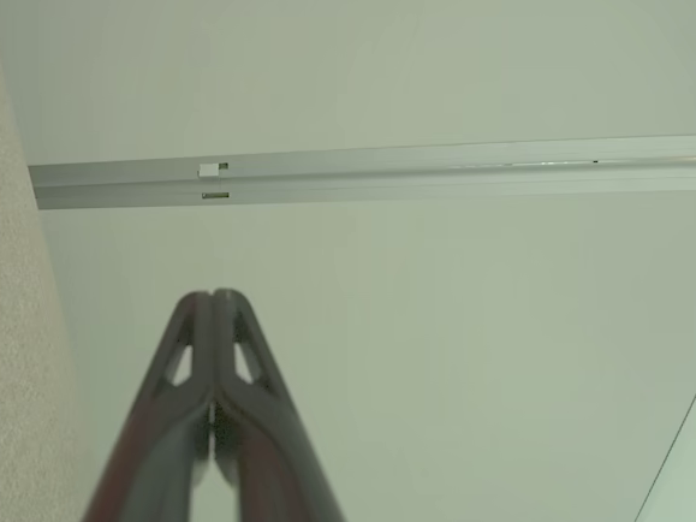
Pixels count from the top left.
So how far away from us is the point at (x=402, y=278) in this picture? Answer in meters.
0.847

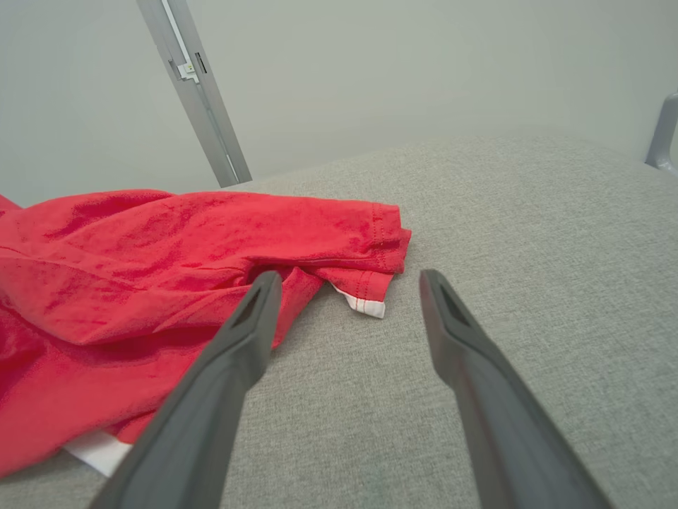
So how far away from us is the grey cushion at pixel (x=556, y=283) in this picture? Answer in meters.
0.215

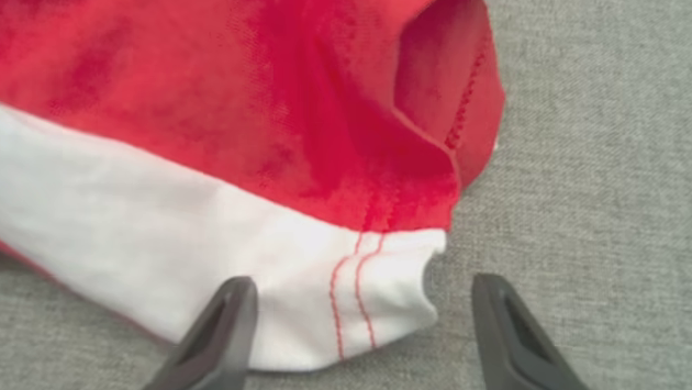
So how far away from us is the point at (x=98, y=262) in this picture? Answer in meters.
0.097

